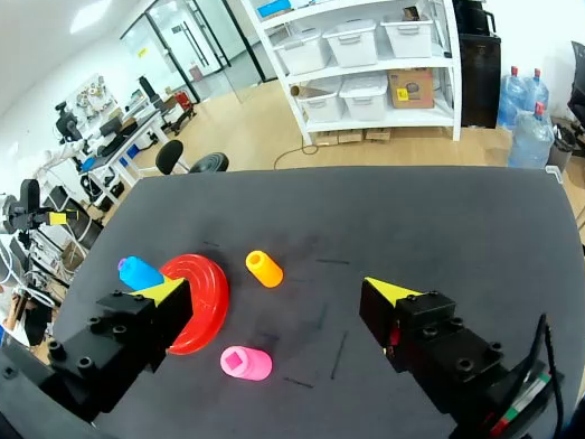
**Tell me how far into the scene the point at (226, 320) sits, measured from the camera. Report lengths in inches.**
11.9 inches.

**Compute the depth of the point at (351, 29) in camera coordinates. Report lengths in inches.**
36.1 inches.

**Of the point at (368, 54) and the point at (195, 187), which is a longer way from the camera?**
The point at (368, 54).

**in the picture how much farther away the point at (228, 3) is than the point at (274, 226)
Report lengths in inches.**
78.3 inches.

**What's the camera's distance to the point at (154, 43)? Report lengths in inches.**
119.3 inches.

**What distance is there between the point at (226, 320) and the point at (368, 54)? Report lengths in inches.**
51.9 inches.

